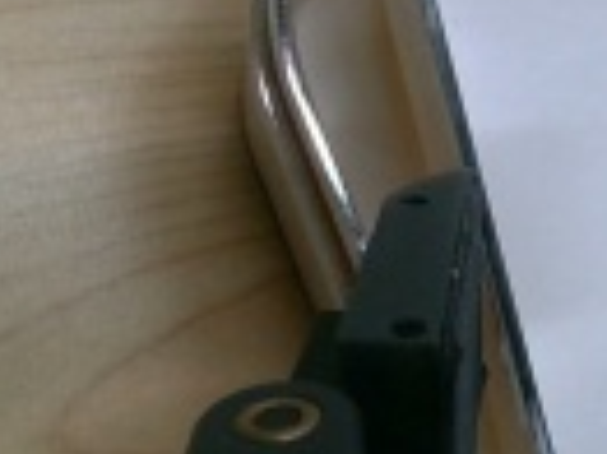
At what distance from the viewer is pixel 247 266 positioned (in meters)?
0.131

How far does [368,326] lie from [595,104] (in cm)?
10.2

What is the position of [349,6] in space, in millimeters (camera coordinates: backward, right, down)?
(-123, 6, -27)

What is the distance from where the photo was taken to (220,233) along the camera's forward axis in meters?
0.132

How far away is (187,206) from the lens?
0.131 m

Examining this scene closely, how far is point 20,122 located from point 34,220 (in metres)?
0.012

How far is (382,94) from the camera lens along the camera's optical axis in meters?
0.123

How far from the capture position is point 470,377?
0.084 metres

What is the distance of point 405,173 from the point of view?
12.1 centimetres

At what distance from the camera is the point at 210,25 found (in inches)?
5.44

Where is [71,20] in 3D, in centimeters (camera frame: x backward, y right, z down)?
(-13.1, -2.7, -2.5)

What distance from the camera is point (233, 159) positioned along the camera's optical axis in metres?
0.134

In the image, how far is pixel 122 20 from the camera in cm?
13.4

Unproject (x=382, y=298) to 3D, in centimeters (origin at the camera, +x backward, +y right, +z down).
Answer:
(-8.0, 0.6, 0.6)

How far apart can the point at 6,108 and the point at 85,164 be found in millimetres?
10
